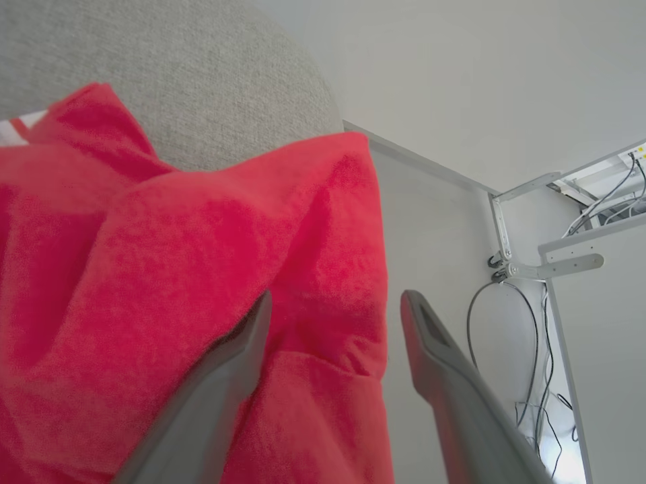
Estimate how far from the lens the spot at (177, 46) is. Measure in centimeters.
Estimated at 20.5 cm.
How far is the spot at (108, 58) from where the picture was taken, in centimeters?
Around 17.3 cm.
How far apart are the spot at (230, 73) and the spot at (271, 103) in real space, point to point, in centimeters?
Close to 3.3 cm.
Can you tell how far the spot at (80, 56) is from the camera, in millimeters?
Close to 164 mm.
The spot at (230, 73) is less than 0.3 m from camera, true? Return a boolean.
true
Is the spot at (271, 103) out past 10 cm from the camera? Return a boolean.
true
